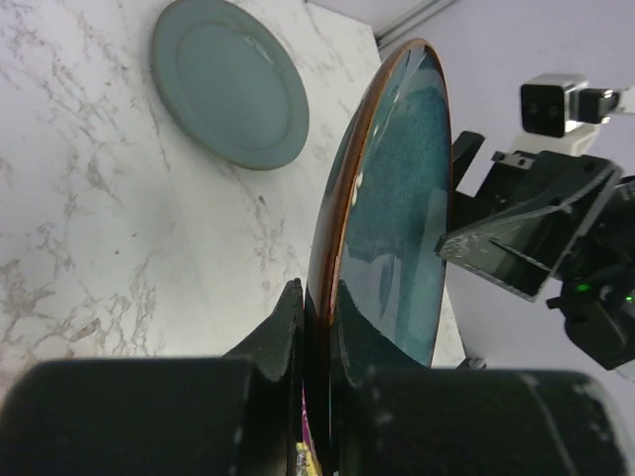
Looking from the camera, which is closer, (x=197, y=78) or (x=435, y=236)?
(x=435, y=236)

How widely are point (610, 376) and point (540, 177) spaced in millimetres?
625

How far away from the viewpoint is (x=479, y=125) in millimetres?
754

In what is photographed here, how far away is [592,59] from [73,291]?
78.4 centimetres

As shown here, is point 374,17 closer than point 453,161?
No

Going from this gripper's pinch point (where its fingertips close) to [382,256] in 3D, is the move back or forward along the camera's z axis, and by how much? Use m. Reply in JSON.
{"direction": "forward", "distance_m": 0.047}

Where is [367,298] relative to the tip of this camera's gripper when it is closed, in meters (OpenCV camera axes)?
(0.023, 0.010, 0.037)

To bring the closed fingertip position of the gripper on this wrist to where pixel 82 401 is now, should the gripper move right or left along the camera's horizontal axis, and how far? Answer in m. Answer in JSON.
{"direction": "left", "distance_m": 0.018}

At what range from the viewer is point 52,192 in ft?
1.058

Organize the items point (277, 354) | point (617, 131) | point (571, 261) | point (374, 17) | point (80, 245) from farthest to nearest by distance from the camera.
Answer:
point (374, 17) > point (617, 131) > point (80, 245) > point (571, 261) > point (277, 354)

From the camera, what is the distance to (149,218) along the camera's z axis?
378mm

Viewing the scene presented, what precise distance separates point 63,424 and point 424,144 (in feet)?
0.690

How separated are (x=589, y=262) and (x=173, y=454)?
361mm

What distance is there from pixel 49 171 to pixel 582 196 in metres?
0.404

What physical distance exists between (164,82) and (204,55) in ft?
0.264

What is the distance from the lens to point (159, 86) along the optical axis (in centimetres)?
40.3

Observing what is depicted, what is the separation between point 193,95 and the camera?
0.430 m

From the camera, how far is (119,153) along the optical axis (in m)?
0.369

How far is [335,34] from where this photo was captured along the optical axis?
0.682m

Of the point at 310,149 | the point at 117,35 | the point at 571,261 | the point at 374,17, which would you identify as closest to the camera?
the point at 571,261

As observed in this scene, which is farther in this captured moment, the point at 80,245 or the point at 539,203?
the point at 80,245

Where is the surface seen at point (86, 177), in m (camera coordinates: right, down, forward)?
(-0.212, -0.056, 0.344)

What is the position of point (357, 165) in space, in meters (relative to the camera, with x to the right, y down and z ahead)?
(0.010, -0.021, 0.111)

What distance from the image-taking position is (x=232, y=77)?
47.7cm

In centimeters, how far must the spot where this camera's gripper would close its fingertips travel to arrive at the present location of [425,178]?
11.4

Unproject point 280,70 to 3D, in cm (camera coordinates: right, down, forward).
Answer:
(-5.9, -23.2, 53.4)

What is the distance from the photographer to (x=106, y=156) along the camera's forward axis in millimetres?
360
